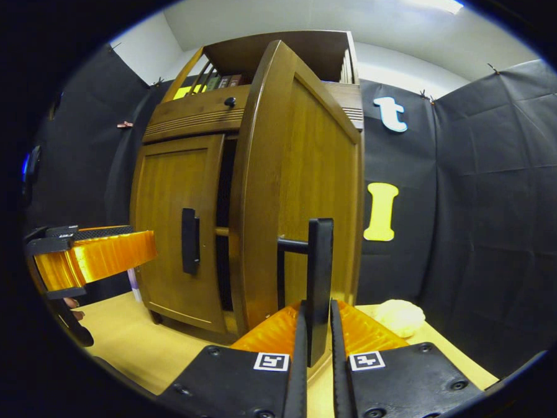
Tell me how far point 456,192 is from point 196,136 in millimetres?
1178

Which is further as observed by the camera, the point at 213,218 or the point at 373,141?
the point at 373,141

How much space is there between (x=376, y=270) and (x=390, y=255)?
0.120m

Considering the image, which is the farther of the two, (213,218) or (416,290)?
(416,290)

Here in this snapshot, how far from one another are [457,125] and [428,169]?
39.3 cm

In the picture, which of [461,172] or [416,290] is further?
[416,290]

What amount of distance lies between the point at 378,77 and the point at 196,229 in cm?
166.1

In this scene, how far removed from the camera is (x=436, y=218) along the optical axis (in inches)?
34.29

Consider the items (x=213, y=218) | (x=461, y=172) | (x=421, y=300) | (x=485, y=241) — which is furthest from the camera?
(x=421, y=300)

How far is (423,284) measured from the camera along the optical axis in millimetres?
875

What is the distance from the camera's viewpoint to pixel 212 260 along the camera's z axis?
1.351ft

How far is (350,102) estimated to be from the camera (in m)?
0.368

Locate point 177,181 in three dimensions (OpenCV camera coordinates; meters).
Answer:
(-0.250, -0.074, 0.444)

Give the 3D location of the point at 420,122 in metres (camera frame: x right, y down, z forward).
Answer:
(0.886, -0.658, 0.945)

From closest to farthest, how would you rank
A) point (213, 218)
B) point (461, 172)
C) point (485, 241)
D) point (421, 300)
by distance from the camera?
point (213, 218) < point (485, 241) < point (461, 172) < point (421, 300)

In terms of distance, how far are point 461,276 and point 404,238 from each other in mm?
411

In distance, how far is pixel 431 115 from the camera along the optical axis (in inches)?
36.57

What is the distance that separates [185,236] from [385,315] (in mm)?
599

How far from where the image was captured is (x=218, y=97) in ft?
1.443

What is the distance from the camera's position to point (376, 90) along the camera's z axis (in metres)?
1.030

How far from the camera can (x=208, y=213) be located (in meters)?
0.420

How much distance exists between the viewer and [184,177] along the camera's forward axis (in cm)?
44.2

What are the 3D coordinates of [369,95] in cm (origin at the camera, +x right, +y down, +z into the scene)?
(55.9, -86.1, 102.2)
